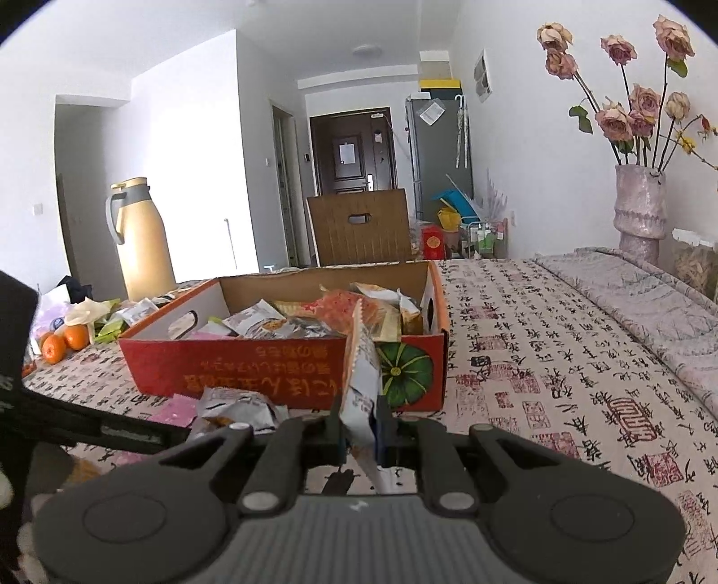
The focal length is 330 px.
Give an estimate of the distance between the box @ <233, 363> and point <383, 68>.
[1] 2.2 m [2] 4.7 m
=> [2] 4.7 m
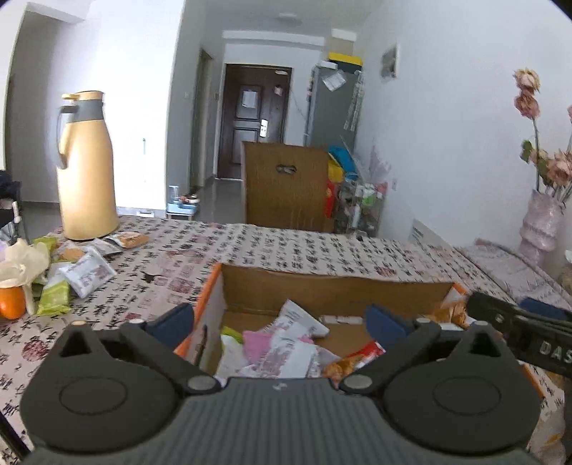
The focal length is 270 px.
Give an estimate of the distance between point <360, 50> and the box @ <333, 288>.
[1] 3.4 m [2] 1.9 m
=> [1] 3.4 m
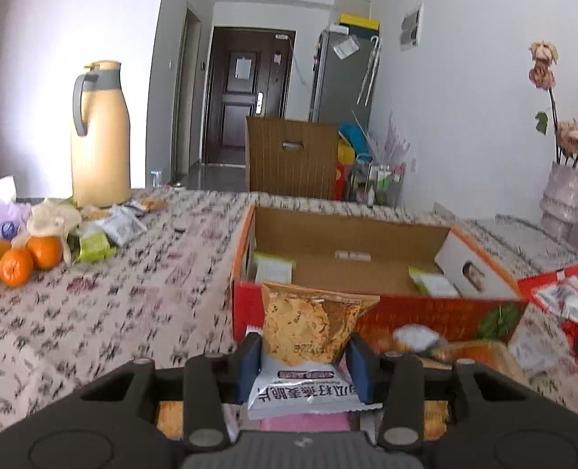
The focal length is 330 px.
Give an estimate of the distance between the cracker packet @ <311, 343> and the patterned tablecloth @ <88, 317>. Use m. No need to be exact.
=> 0.3 m
